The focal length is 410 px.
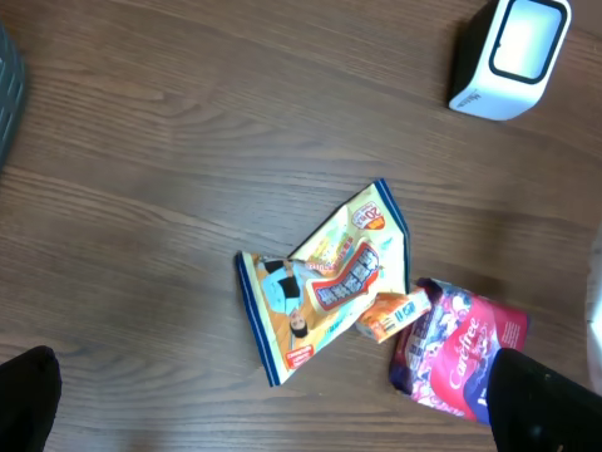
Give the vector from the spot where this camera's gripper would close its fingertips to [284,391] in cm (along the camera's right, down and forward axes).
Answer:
(-1.1, 15.2, 36.3)

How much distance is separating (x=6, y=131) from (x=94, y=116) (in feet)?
0.28

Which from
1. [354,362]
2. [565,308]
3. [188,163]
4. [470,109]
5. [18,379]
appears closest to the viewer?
[18,379]

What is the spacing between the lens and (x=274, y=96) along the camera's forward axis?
1.539 ft

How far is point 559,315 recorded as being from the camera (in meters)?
0.55

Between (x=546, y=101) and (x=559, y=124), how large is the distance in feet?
0.12

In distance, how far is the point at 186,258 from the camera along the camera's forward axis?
43.7 centimetres

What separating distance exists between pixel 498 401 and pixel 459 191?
18.41 inches

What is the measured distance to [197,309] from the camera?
0.44 meters

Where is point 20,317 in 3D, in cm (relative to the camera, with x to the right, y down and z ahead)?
(-28.8, 9.3, 39.3)

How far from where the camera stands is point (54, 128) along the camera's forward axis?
40.8 cm

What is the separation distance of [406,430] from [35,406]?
49.2 centimetres

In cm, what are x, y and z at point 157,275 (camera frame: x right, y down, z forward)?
(-15.5, 5.3, 42.8)

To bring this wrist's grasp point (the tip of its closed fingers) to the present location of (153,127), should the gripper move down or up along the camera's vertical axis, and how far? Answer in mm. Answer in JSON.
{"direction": "up", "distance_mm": 142}

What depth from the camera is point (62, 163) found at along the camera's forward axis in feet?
1.34

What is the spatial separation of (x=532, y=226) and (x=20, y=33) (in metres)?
0.64

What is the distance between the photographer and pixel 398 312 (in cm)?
43.8

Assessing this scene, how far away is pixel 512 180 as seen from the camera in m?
0.54

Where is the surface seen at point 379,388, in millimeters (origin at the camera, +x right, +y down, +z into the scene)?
(91, 191, 486)

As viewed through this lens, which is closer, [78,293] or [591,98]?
[78,293]

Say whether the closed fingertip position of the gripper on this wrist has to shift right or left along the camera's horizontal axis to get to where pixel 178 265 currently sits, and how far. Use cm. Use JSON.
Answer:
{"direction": "left", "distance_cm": 12.5}

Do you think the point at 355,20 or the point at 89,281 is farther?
the point at 355,20

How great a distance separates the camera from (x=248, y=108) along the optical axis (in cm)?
46.1

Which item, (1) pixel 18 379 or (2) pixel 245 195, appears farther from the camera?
(2) pixel 245 195

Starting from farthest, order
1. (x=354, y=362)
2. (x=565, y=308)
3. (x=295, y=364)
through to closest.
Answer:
1. (x=565, y=308)
2. (x=354, y=362)
3. (x=295, y=364)

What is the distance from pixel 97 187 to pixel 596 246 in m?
0.49

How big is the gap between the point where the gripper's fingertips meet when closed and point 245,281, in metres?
0.33
